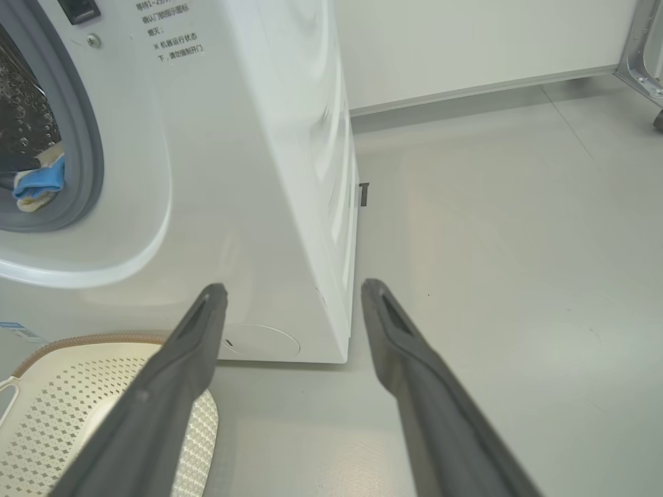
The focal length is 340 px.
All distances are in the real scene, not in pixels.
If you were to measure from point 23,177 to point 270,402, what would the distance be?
372mm

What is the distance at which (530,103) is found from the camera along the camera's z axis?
76.9cm

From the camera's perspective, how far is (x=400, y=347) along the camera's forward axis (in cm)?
8.3

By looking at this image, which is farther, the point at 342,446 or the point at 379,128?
the point at 379,128

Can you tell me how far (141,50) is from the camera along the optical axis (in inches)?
6.72

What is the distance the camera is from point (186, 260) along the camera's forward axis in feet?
0.978

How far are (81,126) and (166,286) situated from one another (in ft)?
0.549

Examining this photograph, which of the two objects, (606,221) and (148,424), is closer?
(148,424)

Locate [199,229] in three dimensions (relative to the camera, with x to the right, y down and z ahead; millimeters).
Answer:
(-108, -15, 266)

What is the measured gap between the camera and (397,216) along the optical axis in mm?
620

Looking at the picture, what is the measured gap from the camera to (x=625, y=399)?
0.371 m

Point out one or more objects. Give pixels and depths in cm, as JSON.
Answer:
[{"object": "basket", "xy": [82, 408], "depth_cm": 44.8}, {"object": "washing machine", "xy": [241, 173], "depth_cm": 22.3}]

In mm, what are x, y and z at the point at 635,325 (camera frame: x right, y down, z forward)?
(358, 91, 423)

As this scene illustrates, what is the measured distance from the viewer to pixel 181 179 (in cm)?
23.2

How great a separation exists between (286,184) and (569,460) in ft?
1.242

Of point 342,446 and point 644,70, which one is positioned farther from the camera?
point 644,70

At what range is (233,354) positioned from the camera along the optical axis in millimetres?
436

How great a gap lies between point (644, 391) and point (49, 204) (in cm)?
63.2
